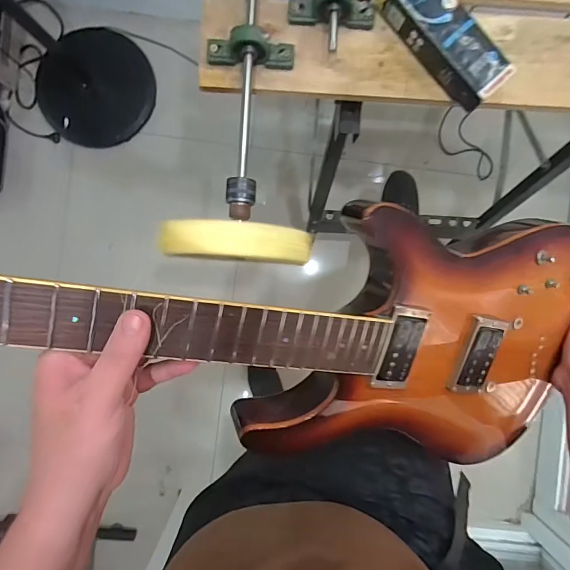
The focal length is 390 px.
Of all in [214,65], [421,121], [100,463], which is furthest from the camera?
[421,121]

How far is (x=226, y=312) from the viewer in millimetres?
304

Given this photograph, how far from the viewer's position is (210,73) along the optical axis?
0.560 meters

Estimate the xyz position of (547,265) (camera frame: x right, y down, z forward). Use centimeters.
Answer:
(29.0, -2.1, 42.8)

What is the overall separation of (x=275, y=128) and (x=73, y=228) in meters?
0.797

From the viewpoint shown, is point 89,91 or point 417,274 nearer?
point 417,274

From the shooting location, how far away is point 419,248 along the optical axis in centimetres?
35.8

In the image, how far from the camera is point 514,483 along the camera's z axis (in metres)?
1.359

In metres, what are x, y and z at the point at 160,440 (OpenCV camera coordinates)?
(-0.441, 0.548, 1.364)

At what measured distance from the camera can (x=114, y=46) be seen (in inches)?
48.62

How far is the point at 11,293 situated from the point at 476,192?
1.391 metres

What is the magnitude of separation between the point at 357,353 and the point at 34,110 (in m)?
1.500

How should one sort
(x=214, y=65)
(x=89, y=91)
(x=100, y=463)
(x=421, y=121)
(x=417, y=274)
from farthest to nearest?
1. (x=421, y=121)
2. (x=89, y=91)
3. (x=214, y=65)
4. (x=417, y=274)
5. (x=100, y=463)

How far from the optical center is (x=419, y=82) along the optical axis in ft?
1.864

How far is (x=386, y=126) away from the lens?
1549 millimetres

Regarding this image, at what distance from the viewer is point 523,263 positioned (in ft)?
1.377

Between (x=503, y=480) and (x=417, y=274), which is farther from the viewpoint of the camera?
(x=503, y=480)

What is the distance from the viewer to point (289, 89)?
0.564 metres

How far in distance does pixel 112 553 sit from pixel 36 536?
137.0cm

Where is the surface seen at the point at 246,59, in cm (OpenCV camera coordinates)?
(-5.2, -31.0, 53.1)

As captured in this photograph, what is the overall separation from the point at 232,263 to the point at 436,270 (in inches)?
39.05

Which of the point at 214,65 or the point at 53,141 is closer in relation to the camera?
the point at 214,65

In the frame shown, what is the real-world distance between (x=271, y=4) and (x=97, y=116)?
987 mm
